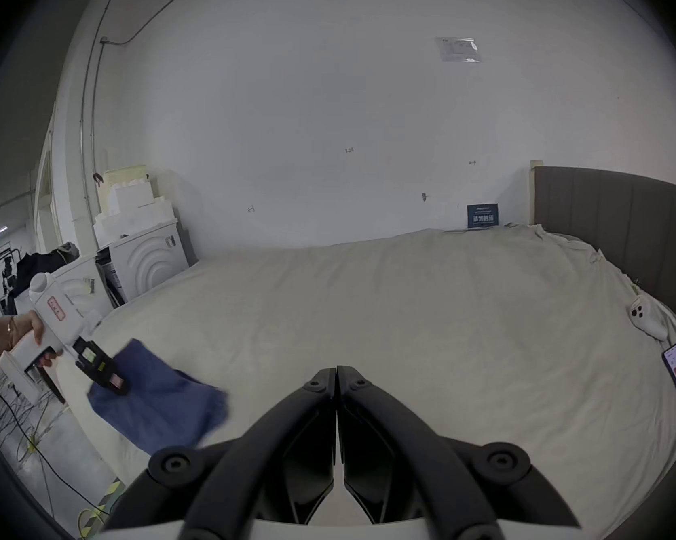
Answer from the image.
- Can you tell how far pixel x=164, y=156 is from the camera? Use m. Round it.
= 1.28
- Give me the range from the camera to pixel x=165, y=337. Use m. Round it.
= 0.54
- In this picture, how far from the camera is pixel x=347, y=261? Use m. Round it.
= 0.87
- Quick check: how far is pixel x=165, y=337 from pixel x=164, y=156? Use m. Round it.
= 1.53
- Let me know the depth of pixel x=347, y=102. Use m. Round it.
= 0.95
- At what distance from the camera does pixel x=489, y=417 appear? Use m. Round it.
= 0.22
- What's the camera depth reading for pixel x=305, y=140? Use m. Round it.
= 1.08
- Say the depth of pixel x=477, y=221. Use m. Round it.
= 1.03
